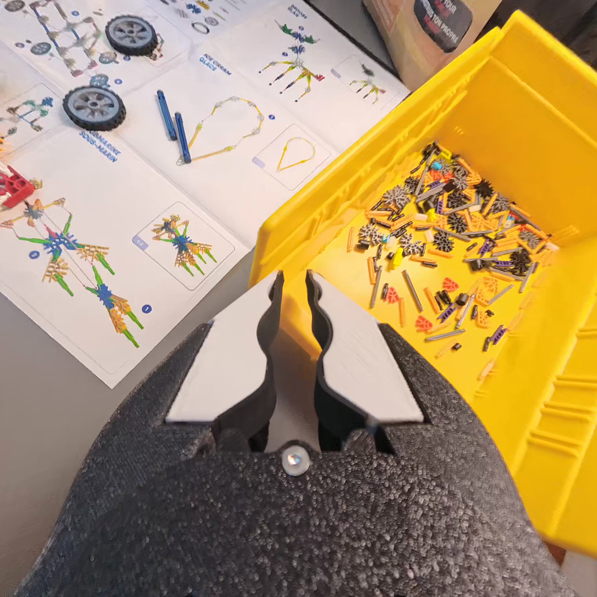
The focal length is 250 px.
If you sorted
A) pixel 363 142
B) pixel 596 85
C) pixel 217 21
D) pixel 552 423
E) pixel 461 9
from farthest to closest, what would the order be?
pixel 217 21, pixel 461 9, pixel 596 85, pixel 552 423, pixel 363 142

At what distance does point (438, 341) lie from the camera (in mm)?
222

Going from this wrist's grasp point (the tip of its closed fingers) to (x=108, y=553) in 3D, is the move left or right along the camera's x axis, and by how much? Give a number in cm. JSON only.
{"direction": "left", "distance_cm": 3.0}

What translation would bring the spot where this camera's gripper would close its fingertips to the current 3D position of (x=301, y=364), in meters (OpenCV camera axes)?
(0.002, 0.067, 0.049)

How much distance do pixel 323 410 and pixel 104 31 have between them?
399 millimetres

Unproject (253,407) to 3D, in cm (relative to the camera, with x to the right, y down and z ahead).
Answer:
(-1.2, 3.0, 6.8)

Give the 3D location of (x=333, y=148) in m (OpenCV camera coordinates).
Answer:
(0.036, -0.155, 0.258)

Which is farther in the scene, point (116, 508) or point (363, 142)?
point (363, 142)

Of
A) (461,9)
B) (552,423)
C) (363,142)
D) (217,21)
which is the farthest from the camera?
(217,21)

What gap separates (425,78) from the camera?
282 millimetres

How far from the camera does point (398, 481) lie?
0.05 m

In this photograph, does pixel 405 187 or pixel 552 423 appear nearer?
pixel 552 423

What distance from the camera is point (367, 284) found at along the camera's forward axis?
0.23m

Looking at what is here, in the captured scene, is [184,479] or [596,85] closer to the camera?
[184,479]

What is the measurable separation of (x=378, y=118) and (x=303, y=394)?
0.987 ft

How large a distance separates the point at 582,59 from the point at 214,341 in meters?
2.70

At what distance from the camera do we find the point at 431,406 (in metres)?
0.07

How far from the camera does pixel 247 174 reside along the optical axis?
235 millimetres

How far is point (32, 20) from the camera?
0.24 m

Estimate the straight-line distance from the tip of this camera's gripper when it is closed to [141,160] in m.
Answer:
0.19

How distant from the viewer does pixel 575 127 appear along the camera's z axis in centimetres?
21.2

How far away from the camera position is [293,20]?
29.6 centimetres

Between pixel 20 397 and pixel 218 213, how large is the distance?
0.619 feet

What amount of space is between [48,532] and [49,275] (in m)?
0.17

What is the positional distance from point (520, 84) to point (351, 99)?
5.97 inches

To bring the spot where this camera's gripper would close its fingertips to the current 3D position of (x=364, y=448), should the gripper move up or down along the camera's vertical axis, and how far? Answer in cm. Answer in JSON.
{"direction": "down", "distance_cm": 4.8}

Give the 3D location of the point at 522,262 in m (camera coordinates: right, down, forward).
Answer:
(0.231, -0.037, 0.258)
